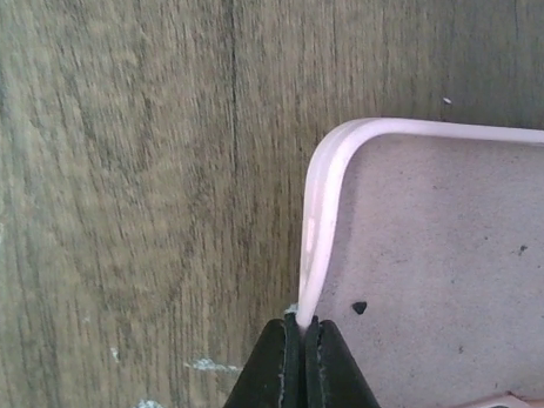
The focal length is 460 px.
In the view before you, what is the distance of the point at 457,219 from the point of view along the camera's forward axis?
0.12m

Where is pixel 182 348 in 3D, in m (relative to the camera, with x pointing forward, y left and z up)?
(0.118, 0.022, -0.036)

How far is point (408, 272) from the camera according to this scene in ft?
0.37

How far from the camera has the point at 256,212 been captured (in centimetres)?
11.5

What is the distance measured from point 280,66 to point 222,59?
1.4cm

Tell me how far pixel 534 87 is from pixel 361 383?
10.7cm

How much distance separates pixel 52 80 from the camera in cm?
9.7

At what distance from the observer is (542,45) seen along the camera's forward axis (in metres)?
0.12

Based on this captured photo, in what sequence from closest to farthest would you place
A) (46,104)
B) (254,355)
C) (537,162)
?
(254,355), (46,104), (537,162)

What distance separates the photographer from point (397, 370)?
119 millimetres

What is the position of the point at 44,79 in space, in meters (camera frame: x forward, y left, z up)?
(0.097, 0.047, 0.026)

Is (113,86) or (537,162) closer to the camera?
(113,86)

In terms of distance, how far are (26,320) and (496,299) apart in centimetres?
12.0

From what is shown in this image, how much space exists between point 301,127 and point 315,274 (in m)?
0.04

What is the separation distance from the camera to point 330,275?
10.5 cm

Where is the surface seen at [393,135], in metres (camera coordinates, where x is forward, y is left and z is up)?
(0.102, -0.028, 0.016)

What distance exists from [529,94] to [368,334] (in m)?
0.08

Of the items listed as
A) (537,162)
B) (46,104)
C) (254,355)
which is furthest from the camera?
(537,162)

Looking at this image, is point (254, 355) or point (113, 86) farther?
point (113, 86)

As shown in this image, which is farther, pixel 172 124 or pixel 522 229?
pixel 522 229

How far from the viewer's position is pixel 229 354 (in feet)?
0.40

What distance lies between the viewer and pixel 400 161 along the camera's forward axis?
105 millimetres

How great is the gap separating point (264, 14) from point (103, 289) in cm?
7.4
